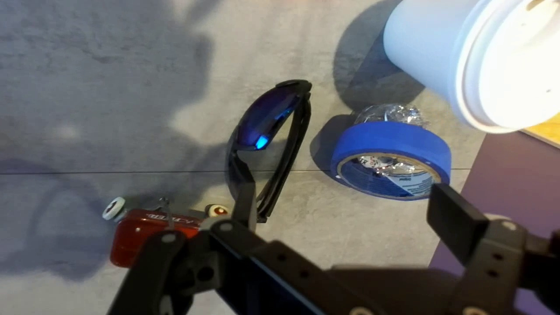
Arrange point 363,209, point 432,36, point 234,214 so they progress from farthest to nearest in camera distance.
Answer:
1. point 363,209
2. point 432,36
3. point 234,214

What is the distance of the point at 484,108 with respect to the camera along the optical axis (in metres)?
0.174

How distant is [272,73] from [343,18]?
68 mm

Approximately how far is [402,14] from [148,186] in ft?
0.806

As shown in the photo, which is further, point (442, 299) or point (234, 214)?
point (234, 214)

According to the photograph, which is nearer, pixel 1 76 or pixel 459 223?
pixel 459 223

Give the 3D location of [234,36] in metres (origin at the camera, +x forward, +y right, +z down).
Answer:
(0.237, -0.035, -0.091)

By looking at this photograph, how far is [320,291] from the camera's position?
0.250 feet

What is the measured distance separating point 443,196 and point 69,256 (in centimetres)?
31.6

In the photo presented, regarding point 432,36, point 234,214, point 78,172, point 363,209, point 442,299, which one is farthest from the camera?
point 363,209

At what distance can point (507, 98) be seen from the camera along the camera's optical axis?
175mm

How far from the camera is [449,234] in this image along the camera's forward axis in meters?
0.140

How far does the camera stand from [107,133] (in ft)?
0.822

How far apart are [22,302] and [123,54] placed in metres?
0.264

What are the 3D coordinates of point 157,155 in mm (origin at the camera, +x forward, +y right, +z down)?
(268, -104, -3)

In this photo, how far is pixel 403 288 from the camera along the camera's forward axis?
0.287 feet

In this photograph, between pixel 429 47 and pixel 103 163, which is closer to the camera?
pixel 429 47

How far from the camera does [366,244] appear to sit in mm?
373

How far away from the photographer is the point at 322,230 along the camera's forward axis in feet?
1.146

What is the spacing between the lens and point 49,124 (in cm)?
23.8

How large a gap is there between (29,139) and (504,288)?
296mm

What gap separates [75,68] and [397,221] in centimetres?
33.7

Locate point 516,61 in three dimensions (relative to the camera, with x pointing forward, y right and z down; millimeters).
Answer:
(166, 121, -51)
